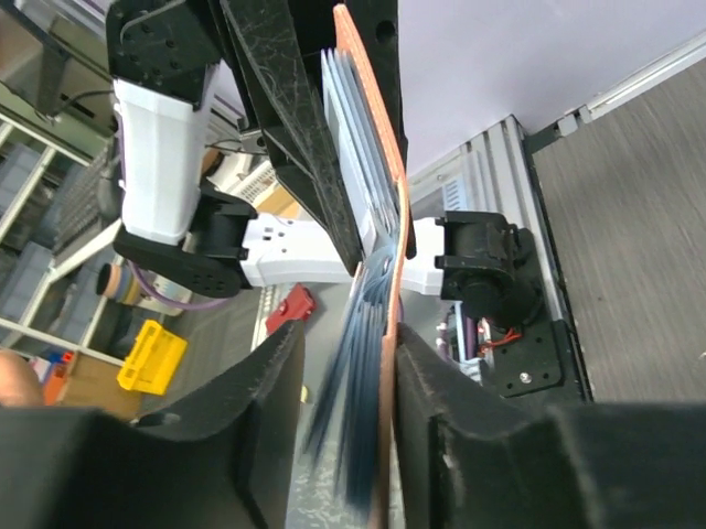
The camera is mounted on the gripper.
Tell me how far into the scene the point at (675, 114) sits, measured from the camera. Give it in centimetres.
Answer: I'd estimate 50.7 cm.
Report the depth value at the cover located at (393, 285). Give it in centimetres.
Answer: Somewhere near 12.3 cm.
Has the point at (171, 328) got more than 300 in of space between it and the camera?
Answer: no
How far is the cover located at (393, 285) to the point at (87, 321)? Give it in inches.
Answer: Just about 152.6 in.
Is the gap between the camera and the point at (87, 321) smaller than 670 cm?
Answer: yes
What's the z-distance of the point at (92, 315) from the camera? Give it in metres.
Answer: That's 3.483 m.
